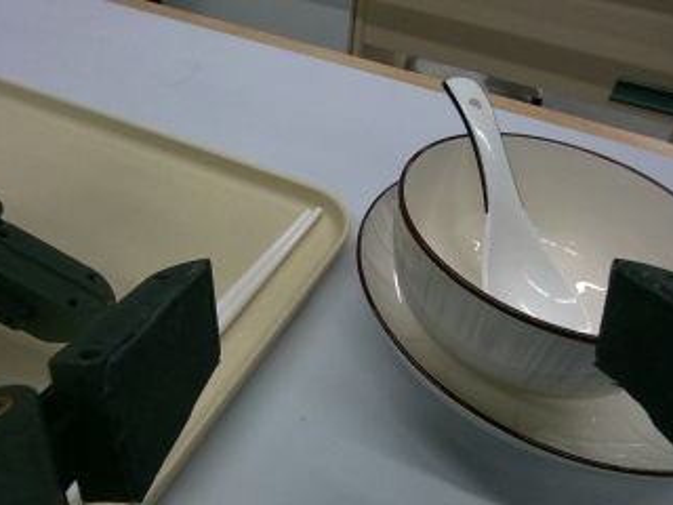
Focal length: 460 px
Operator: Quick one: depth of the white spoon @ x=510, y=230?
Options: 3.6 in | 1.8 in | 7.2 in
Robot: 7.2 in
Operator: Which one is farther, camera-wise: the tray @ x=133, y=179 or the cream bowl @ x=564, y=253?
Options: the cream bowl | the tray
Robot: the tray
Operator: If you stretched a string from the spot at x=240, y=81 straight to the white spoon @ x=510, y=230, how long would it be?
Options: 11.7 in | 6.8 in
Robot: 11.7 in
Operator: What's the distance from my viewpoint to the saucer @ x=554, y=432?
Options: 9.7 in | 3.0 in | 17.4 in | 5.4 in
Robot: 5.4 in
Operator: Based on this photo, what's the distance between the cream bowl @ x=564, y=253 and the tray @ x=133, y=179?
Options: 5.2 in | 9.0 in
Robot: 9.0 in
